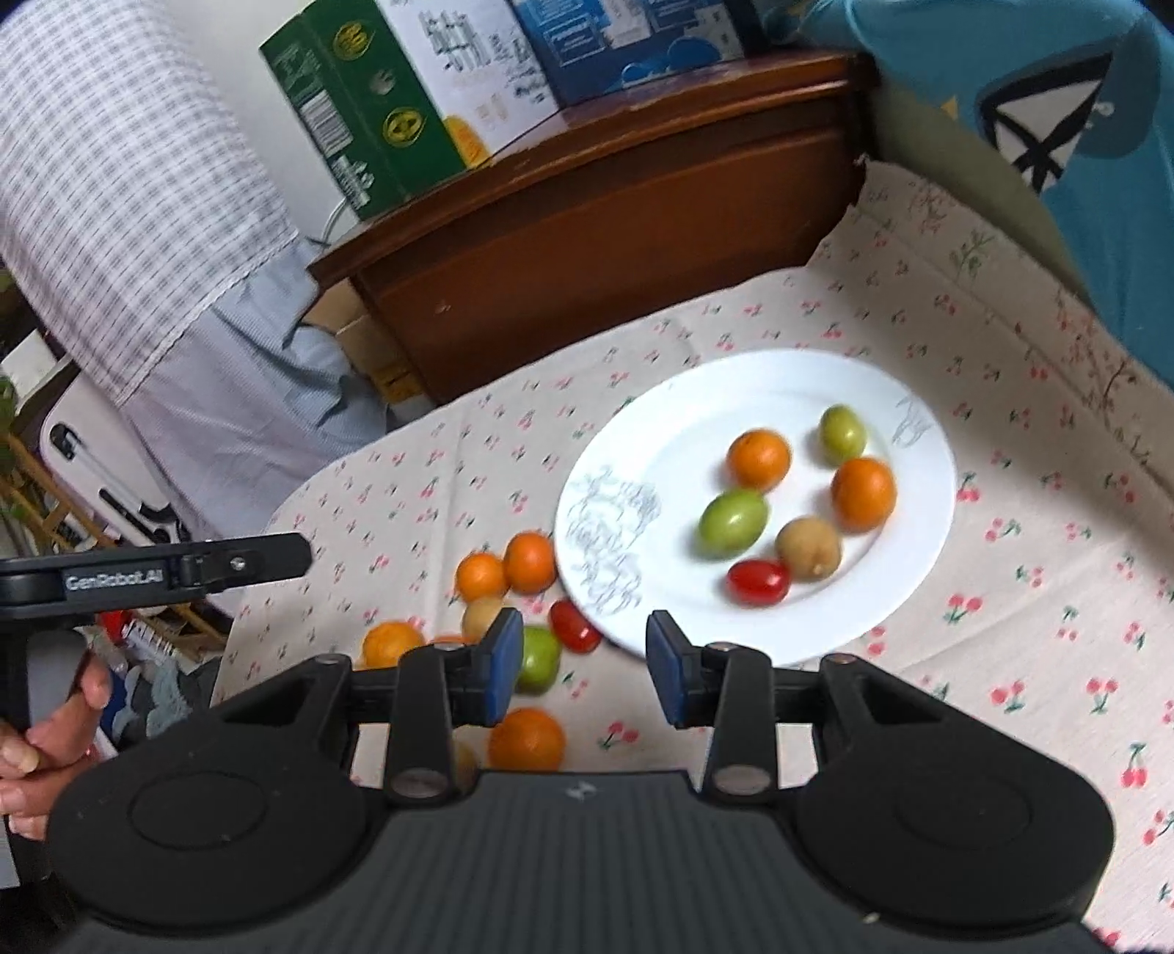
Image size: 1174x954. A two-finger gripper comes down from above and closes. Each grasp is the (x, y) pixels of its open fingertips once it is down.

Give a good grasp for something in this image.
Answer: [[679, 551], [795, 514]]

